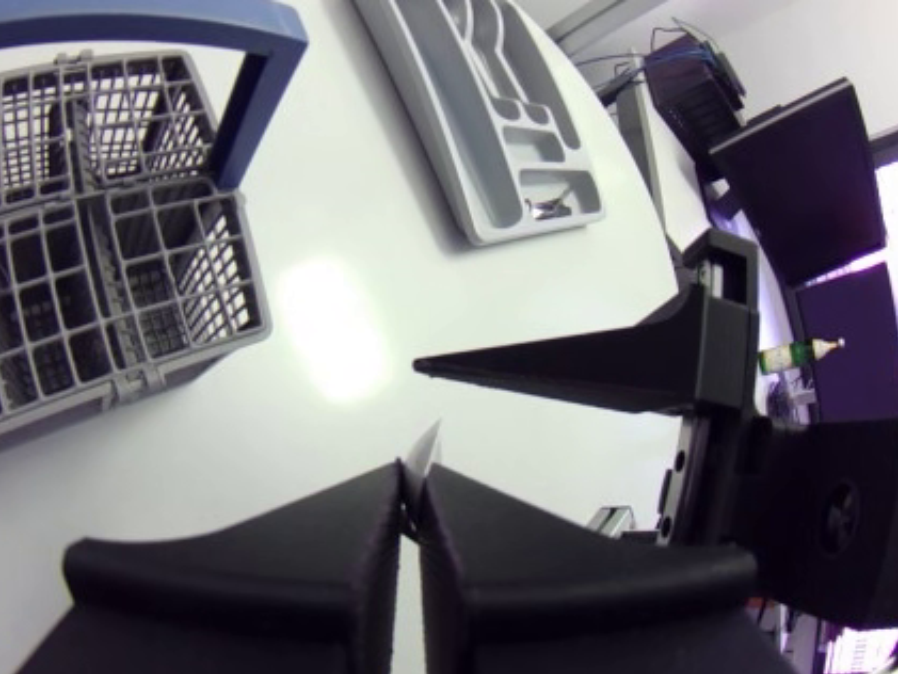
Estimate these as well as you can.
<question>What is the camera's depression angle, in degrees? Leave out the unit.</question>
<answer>46</answer>
